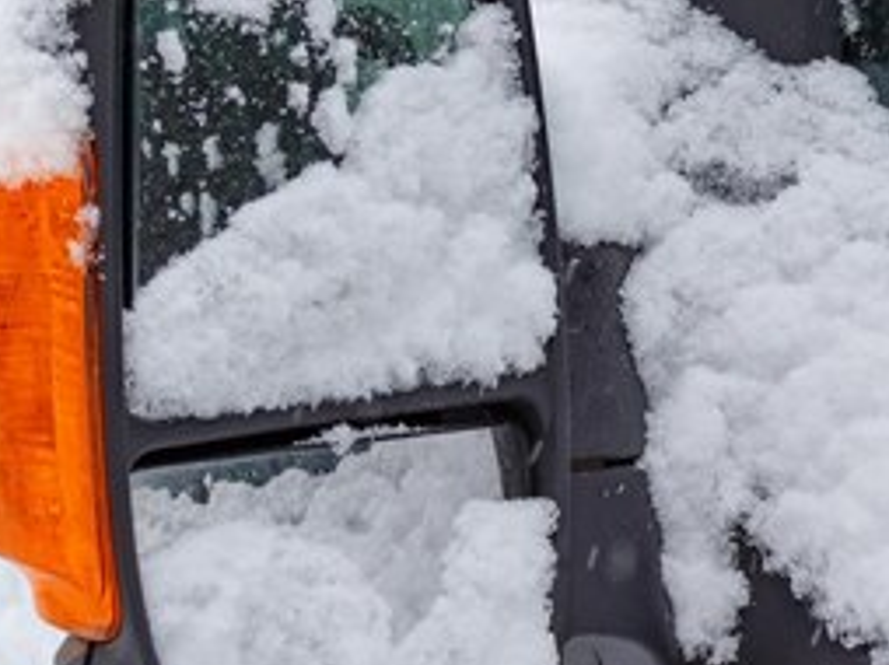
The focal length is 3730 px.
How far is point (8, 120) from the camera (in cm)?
132.1
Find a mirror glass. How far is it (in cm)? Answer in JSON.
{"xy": [316, 57], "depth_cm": 138.0}
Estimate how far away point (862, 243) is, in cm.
140.3
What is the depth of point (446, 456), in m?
1.398
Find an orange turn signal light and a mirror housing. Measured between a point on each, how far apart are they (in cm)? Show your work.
Orange turn signal light: pixel (33, 393), depth ≈ 132.9 cm
Mirror housing: pixel (113, 288), depth ≈ 128.4 cm
Difference in the image plane ≈ 5.2 cm
Depth difference = 132.9 − 128.4 = 4.5 cm
Straight-line distance = √(difference in the image plane² + depth difference²) = √(5.2² + 4.5²) = 6.9 cm
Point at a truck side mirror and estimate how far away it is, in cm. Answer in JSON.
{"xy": [292, 225], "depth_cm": 134.1}
